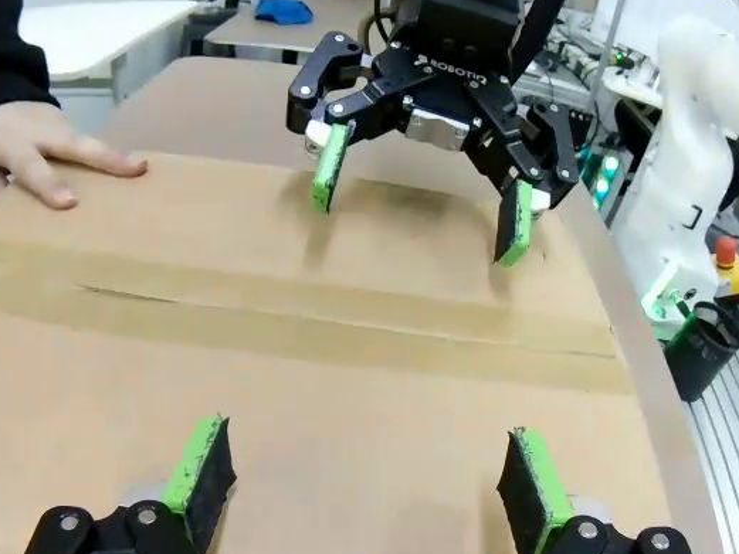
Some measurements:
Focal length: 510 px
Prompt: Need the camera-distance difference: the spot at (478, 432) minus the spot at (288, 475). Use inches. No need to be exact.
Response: I'd say 1 inch.

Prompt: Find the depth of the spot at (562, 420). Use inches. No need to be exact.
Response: Roughly 7 inches.

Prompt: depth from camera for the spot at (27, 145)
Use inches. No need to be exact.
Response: 10 inches.

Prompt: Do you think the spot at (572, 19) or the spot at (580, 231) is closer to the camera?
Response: The spot at (580, 231) is the nearer one.

